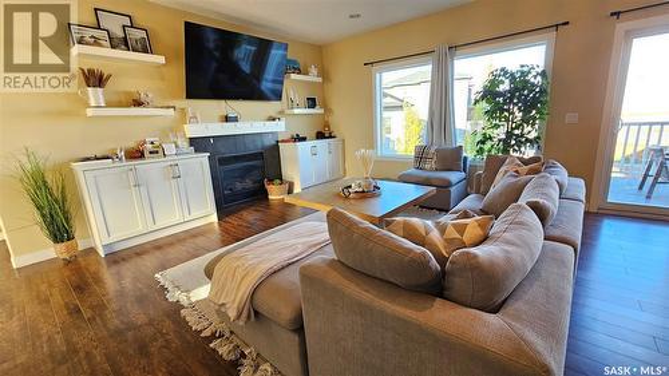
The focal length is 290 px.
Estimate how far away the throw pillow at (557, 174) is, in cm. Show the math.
Endpoints: (545, 160), (566, 187)
Physical span ~ 26.0 cm
Span in the image = sqrt((566 - 545)**2 + (187 - 160)**2) = 34 px
Distance = focal length * physical span / span in the image = 290 * 26.0 / 34 = 221.8 cm
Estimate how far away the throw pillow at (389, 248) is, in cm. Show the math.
Endpoints: (327, 228), (442, 281)
Physical span ~ 42.8 cm
Span in the image = sqrt((442 - 327)**2 + (281 - 228)**2) = 127 px
Distance = focal length * physical span / span in the image = 290 * 42.8 / 127 = 97.7 cm
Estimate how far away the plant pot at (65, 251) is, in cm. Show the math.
Endpoints: (55, 253), (78, 247)
Physical span ~ 23.0 cm
Span in the image = sqrt((78 - 55)**2 + (253 - 247)**2) = 24 px
Distance = focal length * physical span / span in the image = 290 * 23.0 / 24 = 277.9 cm
